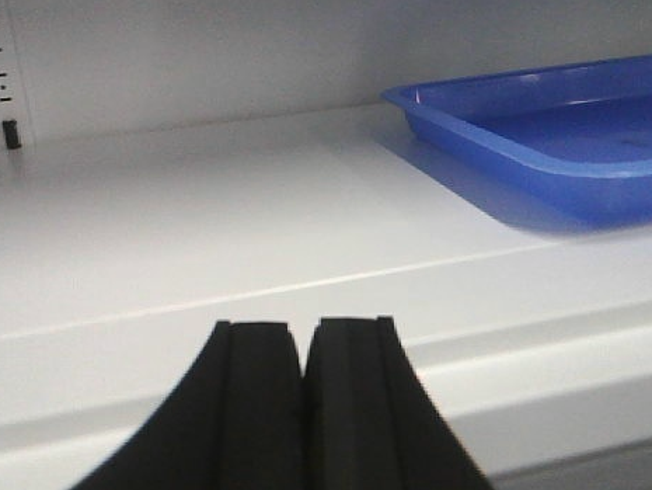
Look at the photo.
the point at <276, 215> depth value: 14 inches
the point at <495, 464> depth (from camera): 8 inches
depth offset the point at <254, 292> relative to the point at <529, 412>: 3 inches
